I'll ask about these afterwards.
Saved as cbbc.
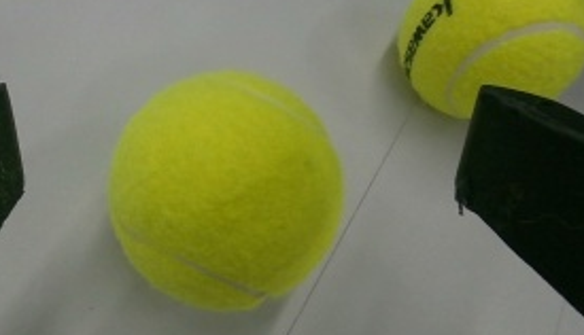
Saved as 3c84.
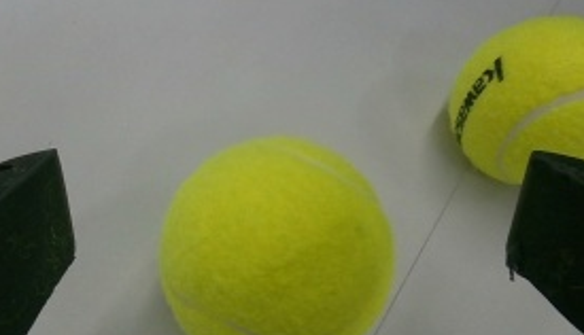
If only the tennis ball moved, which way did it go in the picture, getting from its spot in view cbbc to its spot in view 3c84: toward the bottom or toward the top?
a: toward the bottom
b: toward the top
a
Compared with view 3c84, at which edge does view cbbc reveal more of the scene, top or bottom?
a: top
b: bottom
b
